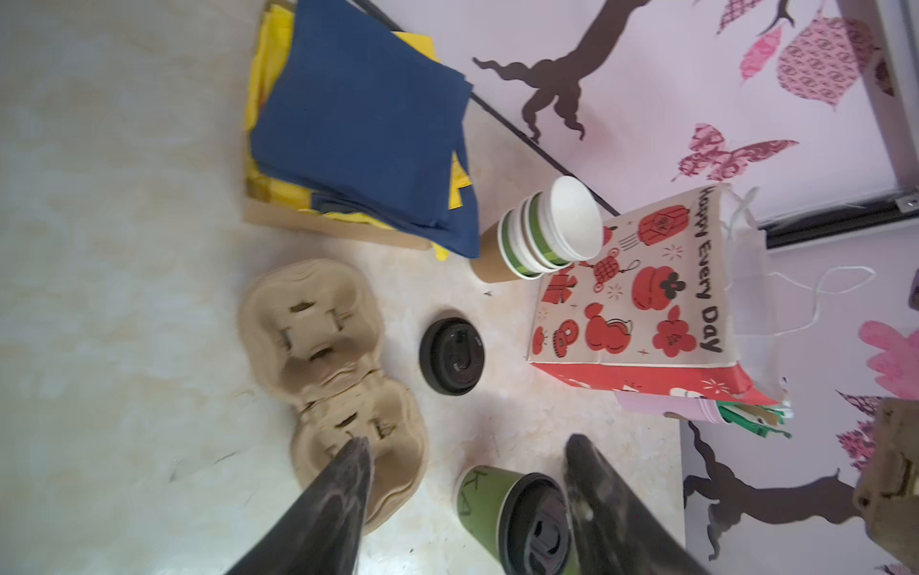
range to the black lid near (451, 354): 38.3 centimeters
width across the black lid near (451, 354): 8.4 centimeters
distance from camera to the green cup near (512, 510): 29.7 centimeters
